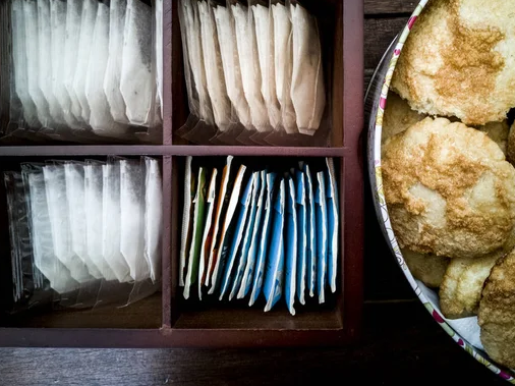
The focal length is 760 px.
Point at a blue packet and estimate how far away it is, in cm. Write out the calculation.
Position in the image: (291, 247)
Endpoints: (291, 177), (291, 314)
Apparent span = 314 - 177 = 137 px
Real span ~ 6.4 cm
Distance from the camera = focal length * real span / apparent span = 760 * 6.4 / 137 = 35.5 cm
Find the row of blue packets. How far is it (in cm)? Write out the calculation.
Position in the image: (261, 233)
Endpoints: (181, 233), (338, 233)
Apparent span = 338 - 181 = 157 px
Real span ~ 7.4 cm
Distance from the camera = focal length * real span / apparent span = 760 * 7.4 / 157 = 35.8 cm
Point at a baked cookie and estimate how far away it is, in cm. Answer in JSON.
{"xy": [481, 47], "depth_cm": 32.8}
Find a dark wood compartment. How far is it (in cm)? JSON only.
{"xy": [50, 309], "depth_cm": 37.4}
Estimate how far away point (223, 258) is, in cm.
36.1
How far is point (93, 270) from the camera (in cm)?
37.0
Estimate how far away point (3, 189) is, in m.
0.358
